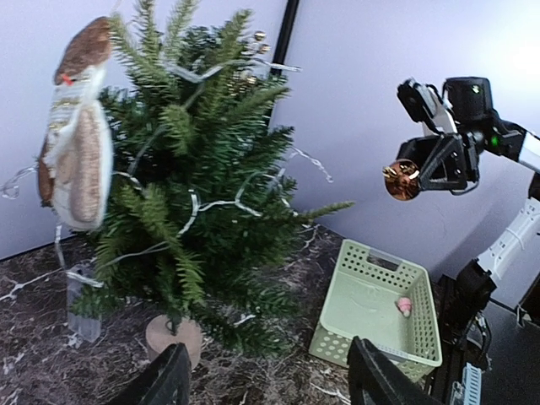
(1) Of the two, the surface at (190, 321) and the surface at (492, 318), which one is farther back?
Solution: surface at (492, 318)
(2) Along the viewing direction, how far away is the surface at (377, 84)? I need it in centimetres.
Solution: 73.6
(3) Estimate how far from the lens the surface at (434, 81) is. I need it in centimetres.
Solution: 63.8
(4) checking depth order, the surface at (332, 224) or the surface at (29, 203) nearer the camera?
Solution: surface at (29, 203)
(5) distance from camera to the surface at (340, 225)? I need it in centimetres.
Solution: 90.8
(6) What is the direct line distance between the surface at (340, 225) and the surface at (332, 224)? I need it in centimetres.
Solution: 2.9
